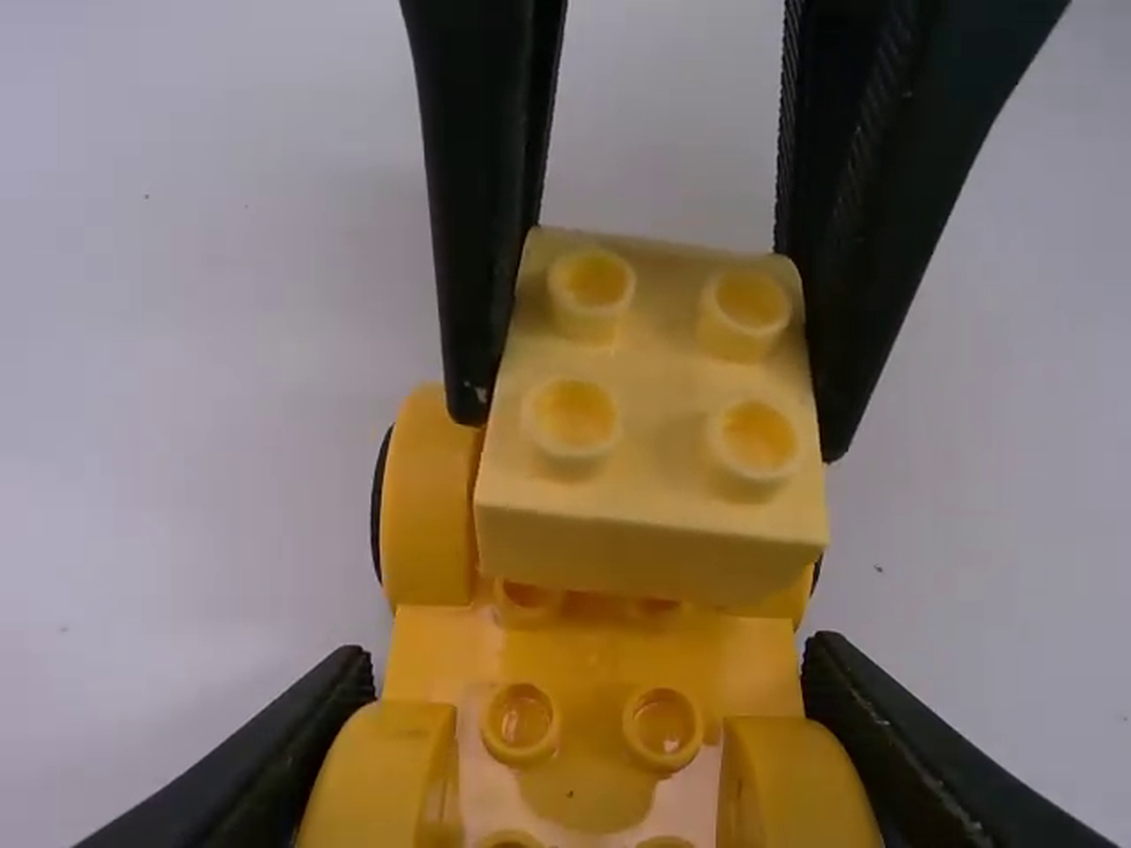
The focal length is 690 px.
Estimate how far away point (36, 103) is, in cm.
19.0
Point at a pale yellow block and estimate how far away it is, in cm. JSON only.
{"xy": [654, 479], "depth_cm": 6.6}
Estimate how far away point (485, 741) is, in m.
0.078
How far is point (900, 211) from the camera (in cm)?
6.1
